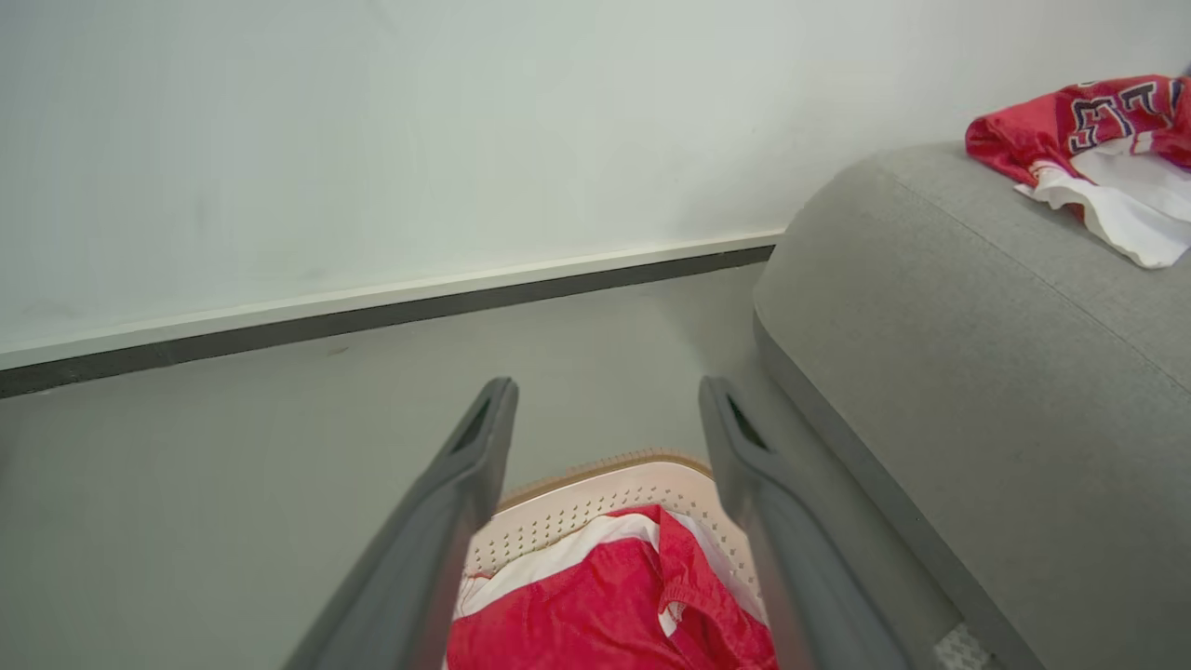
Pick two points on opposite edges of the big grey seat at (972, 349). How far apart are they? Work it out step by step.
Actual size ≈ 46.7 cm
Edges: (972, 160), (972, 627)
Apparent size = 627 - 160 = 467 px
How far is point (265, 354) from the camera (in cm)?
58.2
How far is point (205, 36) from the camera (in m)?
0.36
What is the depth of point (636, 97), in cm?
54.8
